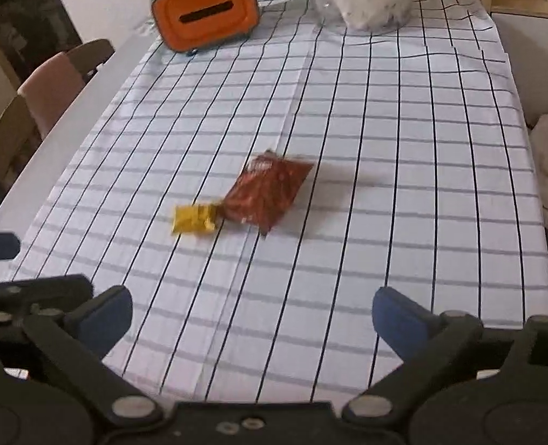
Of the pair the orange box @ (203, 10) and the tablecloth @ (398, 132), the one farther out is the orange box.
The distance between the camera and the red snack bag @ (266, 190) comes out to 41.9 centimeters.
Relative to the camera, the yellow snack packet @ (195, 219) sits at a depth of 44.2 centimeters.
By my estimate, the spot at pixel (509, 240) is 36.7 centimeters from the camera.
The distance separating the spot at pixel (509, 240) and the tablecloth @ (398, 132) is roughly 20.0 centimeters.
